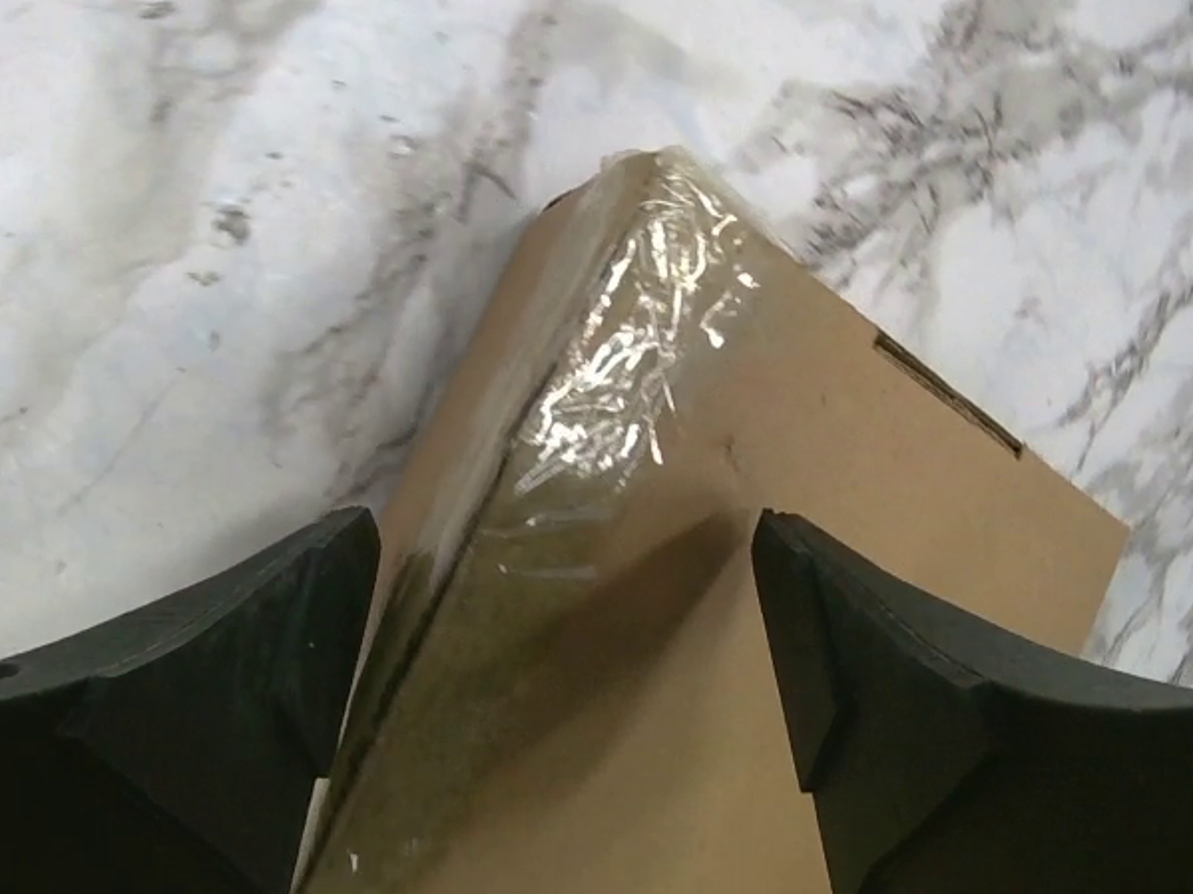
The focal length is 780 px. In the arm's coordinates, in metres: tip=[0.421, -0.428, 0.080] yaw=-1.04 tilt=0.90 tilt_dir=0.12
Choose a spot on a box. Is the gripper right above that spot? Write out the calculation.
Box: at (568, 701)
Where the gripper would land: (564, 530)
Error right in the image ≈ -0.002 m
Error up in the image ≈ -0.030 m
Image right, in the arm's axes = (cos(yaw), sin(yaw)) = (cos(-1.04), sin(-1.04)) = (0.506, -0.862)
Image up, in the arm's axes = (-sin(yaw), cos(yaw)) = (0.862, 0.506)
Move = error right × image right + error up × image up = -0.002 × (0.506, -0.862) + (-0.030) × (0.862, 0.506) = (-0.027, -0.013) m
Goal = tip + move = (0.421, -0.428) + (-0.027, -0.013) = (0.394, -0.441) m
Length of the move = √((-0.027)² + (-0.013)²) = 0.030 m
Lined up (within 0.02 m)? 0.030 ≥ 0.02, so no
